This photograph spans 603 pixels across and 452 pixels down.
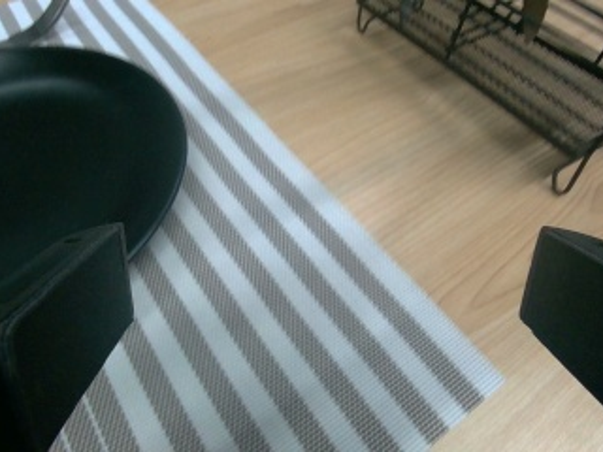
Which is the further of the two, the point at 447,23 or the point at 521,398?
the point at 447,23

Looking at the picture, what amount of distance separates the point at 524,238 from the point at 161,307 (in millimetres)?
204

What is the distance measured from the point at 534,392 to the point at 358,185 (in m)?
0.139

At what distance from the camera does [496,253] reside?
0.231 meters

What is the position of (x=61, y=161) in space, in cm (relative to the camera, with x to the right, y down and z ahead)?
(-14.5, -3.9, 24.1)

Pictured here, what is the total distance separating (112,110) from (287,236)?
0.470ft

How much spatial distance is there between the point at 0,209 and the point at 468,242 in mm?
263

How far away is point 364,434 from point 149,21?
13.55 inches

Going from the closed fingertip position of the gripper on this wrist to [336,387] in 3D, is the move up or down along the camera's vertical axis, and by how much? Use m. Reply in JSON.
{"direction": "down", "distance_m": 0.066}

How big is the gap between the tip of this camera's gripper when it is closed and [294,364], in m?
0.097

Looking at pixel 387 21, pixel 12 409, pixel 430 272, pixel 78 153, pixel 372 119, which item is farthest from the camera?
pixel 387 21

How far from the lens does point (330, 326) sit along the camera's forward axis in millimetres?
203

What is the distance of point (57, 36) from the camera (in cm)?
32.2

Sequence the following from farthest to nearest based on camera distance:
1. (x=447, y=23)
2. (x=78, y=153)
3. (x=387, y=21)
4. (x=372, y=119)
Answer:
(x=447, y=23) → (x=387, y=21) → (x=372, y=119) → (x=78, y=153)

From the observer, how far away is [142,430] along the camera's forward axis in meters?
0.173

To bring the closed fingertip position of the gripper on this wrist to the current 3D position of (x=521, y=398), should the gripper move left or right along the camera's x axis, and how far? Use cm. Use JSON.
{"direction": "right", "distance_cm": 9.5}

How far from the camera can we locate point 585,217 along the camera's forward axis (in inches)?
9.73

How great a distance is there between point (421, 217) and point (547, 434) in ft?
0.393

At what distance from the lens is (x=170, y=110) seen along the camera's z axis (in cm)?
24.2

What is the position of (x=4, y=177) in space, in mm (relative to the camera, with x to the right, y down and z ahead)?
(-175, -28, 233)

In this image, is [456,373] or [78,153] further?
[78,153]

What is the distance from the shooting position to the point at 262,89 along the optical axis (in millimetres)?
297

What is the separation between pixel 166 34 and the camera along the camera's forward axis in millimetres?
329

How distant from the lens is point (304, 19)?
0.348 meters

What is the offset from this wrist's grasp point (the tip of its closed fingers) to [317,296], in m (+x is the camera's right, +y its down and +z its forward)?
(0.002, 0.029, 0.097)

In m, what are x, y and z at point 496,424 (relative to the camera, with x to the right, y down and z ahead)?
(0.086, 0.088, 0.183)

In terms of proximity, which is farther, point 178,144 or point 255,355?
point 178,144
